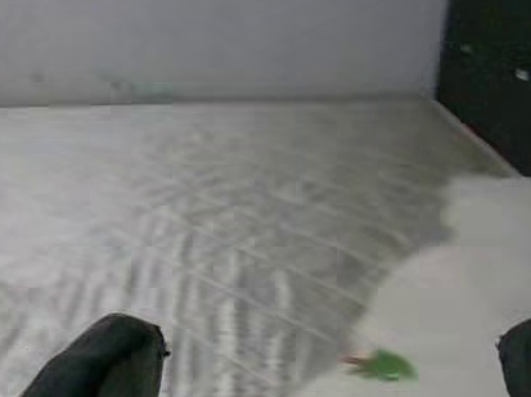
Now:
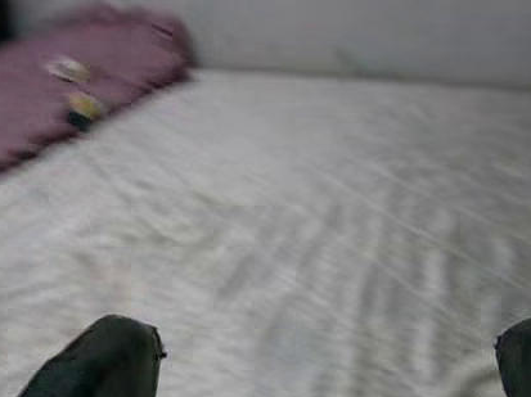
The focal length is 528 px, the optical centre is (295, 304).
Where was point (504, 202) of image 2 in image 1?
[282, 233]
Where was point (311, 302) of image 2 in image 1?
hidden
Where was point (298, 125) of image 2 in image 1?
[84, 173]
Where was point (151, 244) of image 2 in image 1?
out of view
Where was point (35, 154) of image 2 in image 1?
out of view
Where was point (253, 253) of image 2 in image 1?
[60, 340]
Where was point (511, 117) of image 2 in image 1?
[282, 135]
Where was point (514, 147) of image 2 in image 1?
[287, 169]
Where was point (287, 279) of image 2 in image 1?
hidden
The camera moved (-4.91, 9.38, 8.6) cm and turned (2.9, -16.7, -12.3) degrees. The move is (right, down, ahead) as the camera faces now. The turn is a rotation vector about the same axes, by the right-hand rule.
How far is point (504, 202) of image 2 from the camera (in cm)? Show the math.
Match in image 1: (282, 233)
Lens distortion: small
Without the rotation = (282, 233) rotated by (-2.9, 16.7, 12.3) degrees = (451, 274)
Parallax in y = 274 - 202 = 72 px
Pixels from centre = 274 - 304 = -30 px
Depth = (focal length * move down - pixels from centre * move ahead) / parallax = (528 * 9.38 - (-30) * 8.6) / 72 = (4952.64 - (-258)) / 72 = 5210.64 / 72 = 72.4 cm
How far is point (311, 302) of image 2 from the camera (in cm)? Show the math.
Match in image 1: hidden, so can't triangulate
Depth by eye ≈ 52.0 cm
